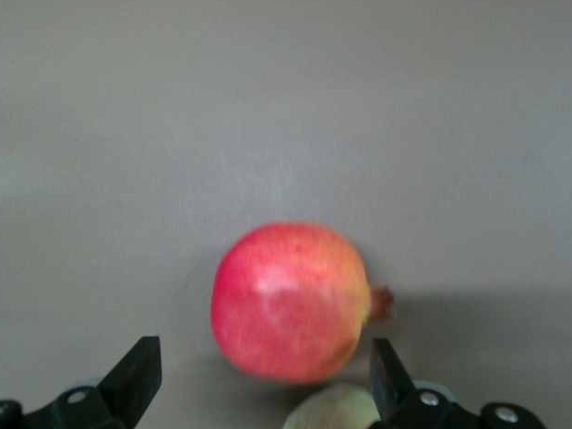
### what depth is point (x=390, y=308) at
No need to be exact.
From where the picture was taken, point (x=390, y=308) is about 20 centimeters away.

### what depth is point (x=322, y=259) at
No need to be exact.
From where the picture was taken, point (x=322, y=259) is about 16 centimeters away.

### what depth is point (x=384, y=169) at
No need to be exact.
From where the picture was taken, point (x=384, y=169) is about 22 centimeters away.

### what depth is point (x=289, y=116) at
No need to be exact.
From where the picture was taken, point (x=289, y=116) is about 23 centimeters away.

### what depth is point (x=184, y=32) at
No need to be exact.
From where the picture was taken, point (x=184, y=32) is about 25 centimeters away.

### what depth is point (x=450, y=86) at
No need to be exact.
From where the picture was taken, point (x=450, y=86) is about 22 centimeters away.

